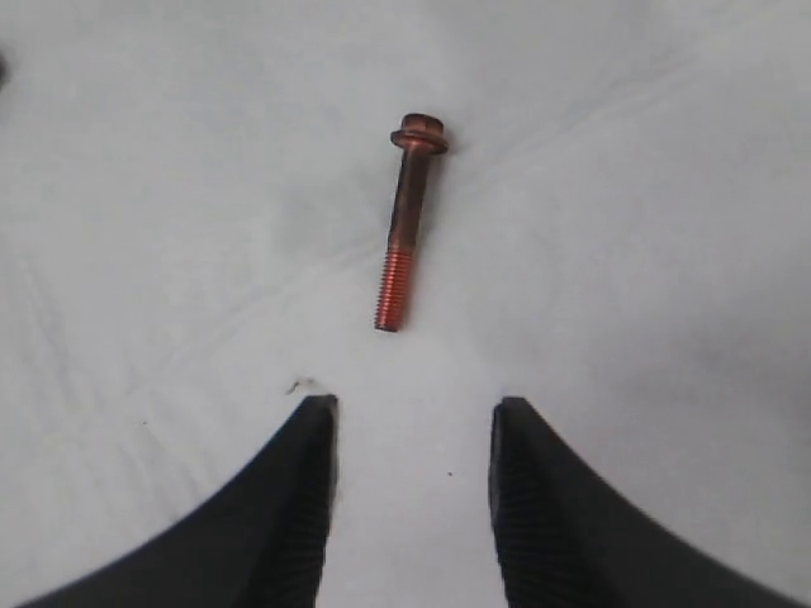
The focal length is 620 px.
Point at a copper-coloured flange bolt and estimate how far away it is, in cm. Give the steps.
Position in the image: (406, 228)
Edge pixels: (404, 322), (421, 114)
Size in pixels = √((421 − 404)² + (322 − 114)²) = 209 px
True size ≈ 7.6 cm
Depth = focal length × true size ÷ size in pixels = 620 × 7.6 ÷ 209 = 22.5 cm
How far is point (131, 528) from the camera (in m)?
0.22
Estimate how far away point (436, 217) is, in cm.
22.9
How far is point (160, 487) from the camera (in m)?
0.22
